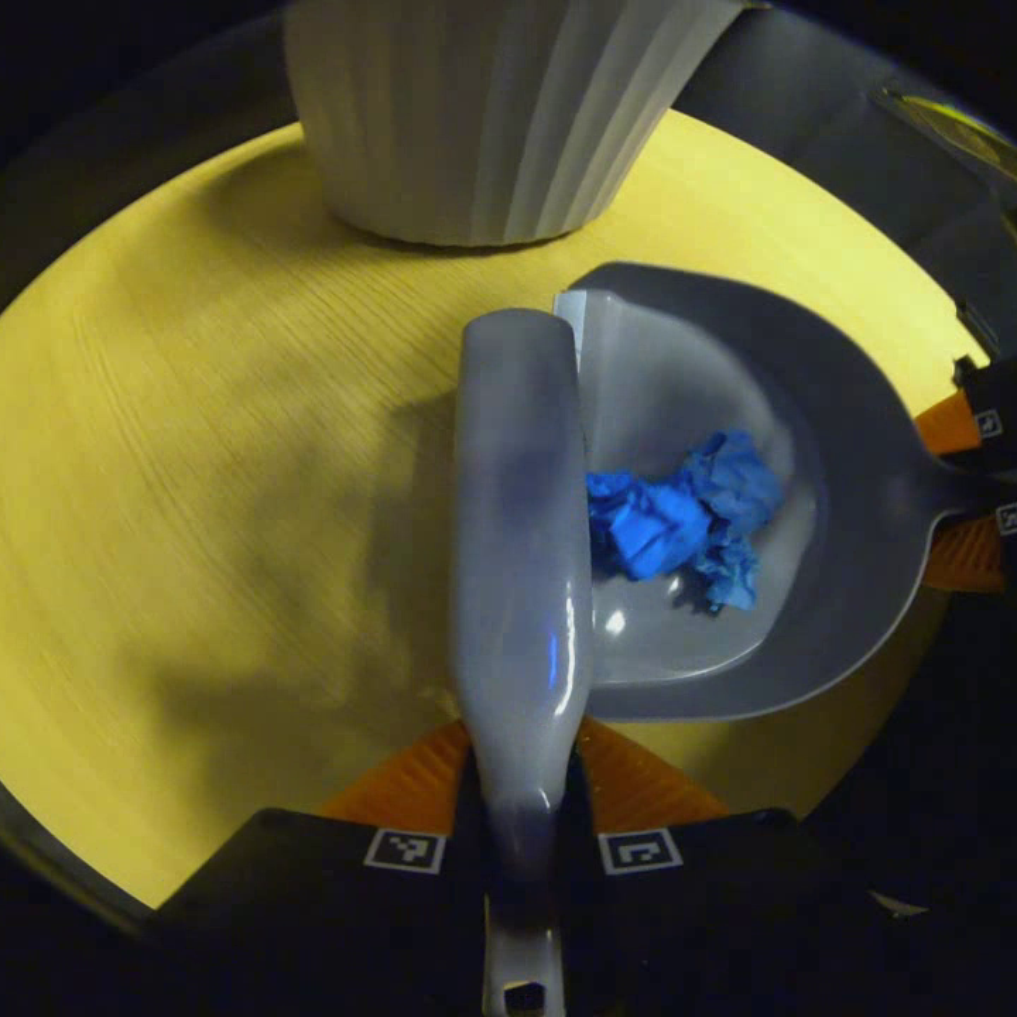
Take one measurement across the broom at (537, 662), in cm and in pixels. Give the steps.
Actual span ≈ 3.6 cm
Opposite edges: (453, 665), (590, 661)
Span in the image = √((590 - 453)² + (665 - 661)²) = 137 px
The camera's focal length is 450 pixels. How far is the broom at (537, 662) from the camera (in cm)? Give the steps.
Depth = focal length · actual span / span in the image = 450 · 3.6 / 137 = 11.8 cm
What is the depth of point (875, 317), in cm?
23.7
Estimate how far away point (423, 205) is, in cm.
15.3
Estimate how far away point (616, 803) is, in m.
0.088
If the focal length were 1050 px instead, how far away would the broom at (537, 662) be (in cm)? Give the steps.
Depth = focal length · actual span / span in the image = 1050 · 3.6 / 137 = 27.6 cm
